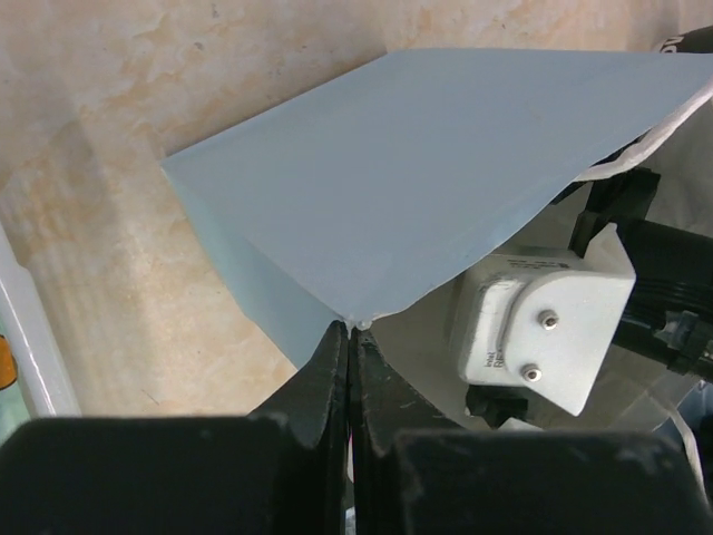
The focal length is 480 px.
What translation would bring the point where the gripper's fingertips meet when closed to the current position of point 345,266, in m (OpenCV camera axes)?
(-0.001, -0.020, 0.007)

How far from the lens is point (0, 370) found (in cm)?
27.5

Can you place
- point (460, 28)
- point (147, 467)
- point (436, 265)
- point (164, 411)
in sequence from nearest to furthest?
point (147, 467) < point (436, 265) < point (164, 411) < point (460, 28)

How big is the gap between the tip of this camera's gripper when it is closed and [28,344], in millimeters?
177

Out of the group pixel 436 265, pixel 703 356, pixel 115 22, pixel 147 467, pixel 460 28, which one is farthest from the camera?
pixel 460 28

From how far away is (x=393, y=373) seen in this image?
3.79 inches

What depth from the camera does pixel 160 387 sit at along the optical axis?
0.374m

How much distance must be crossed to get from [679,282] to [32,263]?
14.18 inches

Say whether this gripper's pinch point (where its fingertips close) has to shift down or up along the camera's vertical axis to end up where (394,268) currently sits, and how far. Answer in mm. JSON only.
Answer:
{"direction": "up", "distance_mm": 19}

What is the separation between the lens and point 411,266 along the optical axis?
14.6cm

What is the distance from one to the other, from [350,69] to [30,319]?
0.284 metres

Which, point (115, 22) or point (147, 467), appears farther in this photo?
point (115, 22)

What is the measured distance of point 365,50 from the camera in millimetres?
385

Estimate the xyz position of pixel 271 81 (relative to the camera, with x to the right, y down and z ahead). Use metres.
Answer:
(-0.064, -0.138, 0.356)

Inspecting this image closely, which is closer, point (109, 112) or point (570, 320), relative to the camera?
point (570, 320)

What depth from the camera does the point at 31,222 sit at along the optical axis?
30.6 centimetres

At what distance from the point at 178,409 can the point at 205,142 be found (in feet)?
0.696

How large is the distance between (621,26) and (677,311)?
461 millimetres

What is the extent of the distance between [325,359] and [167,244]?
27.9 centimetres

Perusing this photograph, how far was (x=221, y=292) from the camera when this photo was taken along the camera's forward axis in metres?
0.377

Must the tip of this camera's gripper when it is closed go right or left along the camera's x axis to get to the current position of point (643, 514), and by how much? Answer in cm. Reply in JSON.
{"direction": "right", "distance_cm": 2.0}

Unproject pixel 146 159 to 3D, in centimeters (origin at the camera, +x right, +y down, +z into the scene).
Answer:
(-14.5, -7.4, 33.0)

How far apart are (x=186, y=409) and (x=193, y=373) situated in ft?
0.104

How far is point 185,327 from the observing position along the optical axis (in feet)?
1.218

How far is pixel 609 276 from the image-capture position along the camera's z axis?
14.2 cm

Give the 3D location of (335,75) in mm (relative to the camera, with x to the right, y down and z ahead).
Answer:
(-16, -151, 378)
